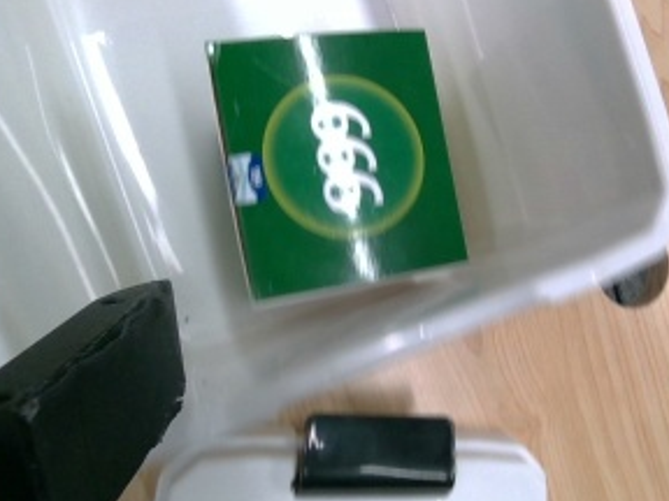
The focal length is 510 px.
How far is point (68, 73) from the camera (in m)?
0.223
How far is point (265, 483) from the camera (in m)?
0.235
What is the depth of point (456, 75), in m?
0.263
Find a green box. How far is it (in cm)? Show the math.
Pixel: (328, 100)
Opposite edges: (315, 35), (359, 282)
Span in pixels = √((359 − 315)² + (282 − 35)²) = 251 px
True span ≈ 8.5 cm
Distance = focal length × true span ÷ span in pixels = 510 × 8.5 ÷ 251 = 17.3 cm
